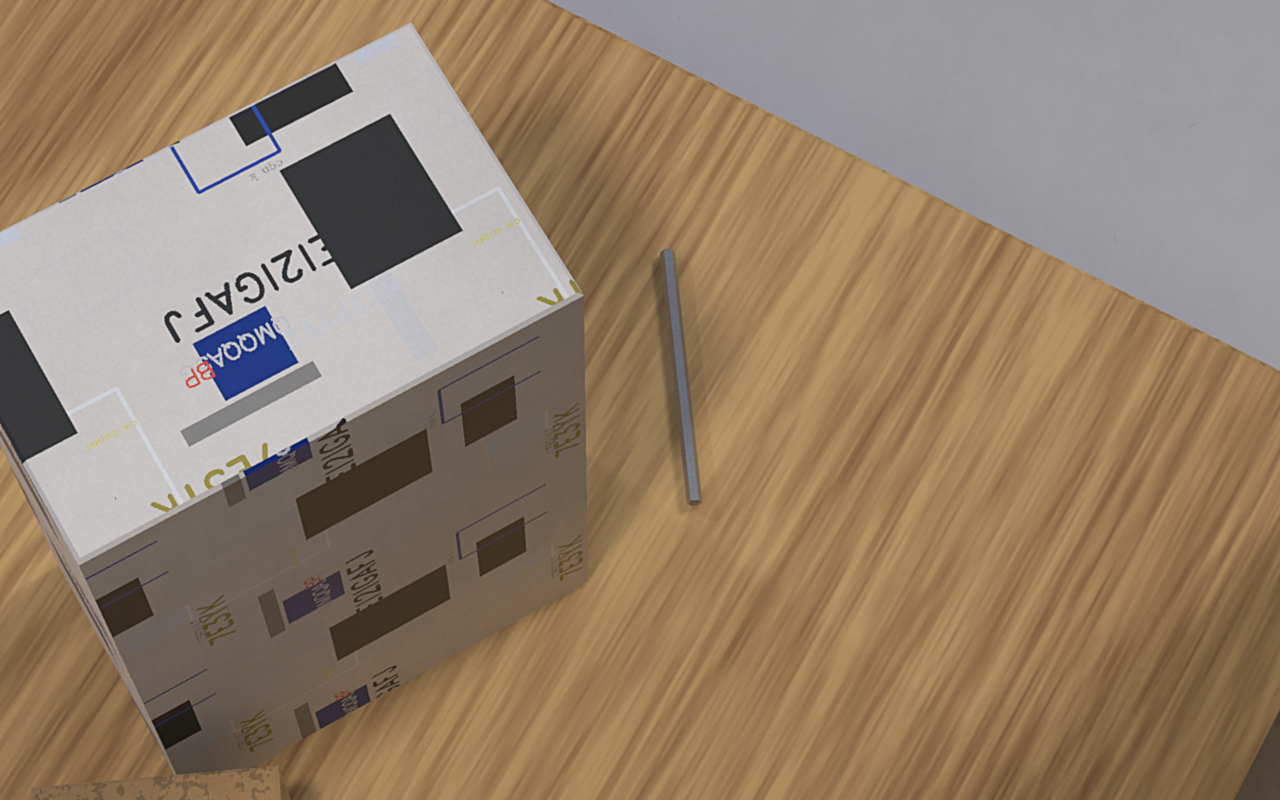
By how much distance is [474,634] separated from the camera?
73.5 cm

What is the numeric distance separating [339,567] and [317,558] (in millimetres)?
12

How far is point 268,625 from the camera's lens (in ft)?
2.150

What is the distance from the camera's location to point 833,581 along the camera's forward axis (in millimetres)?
749

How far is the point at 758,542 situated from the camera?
2.467 ft

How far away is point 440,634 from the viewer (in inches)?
28.41

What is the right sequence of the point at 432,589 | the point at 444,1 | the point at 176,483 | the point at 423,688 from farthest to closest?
1. the point at 444,1
2. the point at 423,688
3. the point at 432,589
4. the point at 176,483

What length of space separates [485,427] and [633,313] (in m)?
0.152

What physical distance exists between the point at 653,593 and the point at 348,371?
176mm

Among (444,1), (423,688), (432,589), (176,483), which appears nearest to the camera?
(176,483)

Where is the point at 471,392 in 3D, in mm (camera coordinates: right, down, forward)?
(-31, -1, 606)

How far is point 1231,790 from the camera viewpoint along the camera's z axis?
73.1 centimetres

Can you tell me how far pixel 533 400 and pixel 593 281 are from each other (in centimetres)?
15.1

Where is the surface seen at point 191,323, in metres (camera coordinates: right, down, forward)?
(-0.081, -0.014, 0.591)

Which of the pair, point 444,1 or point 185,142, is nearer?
point 185,142

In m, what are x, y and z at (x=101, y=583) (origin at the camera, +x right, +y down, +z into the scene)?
(-0.097, 0.033, 0.588)

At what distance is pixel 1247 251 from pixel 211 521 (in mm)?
1293

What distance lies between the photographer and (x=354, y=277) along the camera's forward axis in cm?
59.5

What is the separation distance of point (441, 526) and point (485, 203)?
0.087m

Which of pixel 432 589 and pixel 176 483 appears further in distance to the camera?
pixel 432 589

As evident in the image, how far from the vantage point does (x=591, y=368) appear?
2.518 ft

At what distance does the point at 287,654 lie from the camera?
67.7cm
